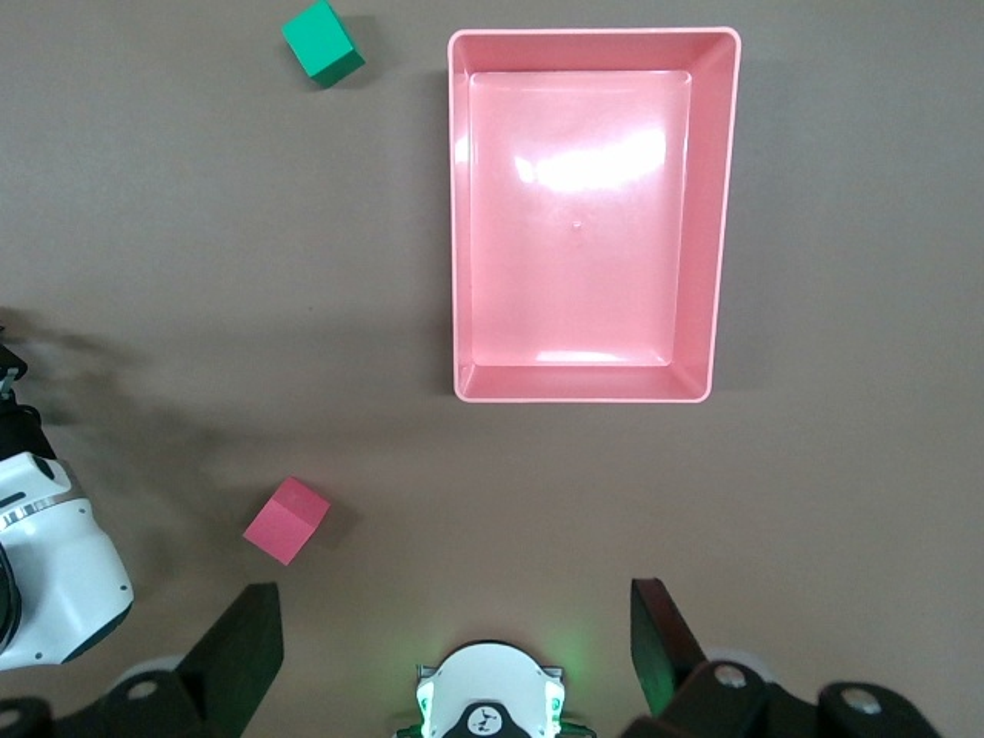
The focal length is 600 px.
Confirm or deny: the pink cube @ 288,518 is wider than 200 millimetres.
No

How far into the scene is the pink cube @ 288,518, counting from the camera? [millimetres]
It's about 651 millimetres away.

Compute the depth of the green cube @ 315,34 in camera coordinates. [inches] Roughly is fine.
It's roughly 21 inches from the lens.

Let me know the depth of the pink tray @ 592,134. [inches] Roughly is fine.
About 23 inches from the camera.

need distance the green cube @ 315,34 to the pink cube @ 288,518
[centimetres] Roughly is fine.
I get 49 centimetres.

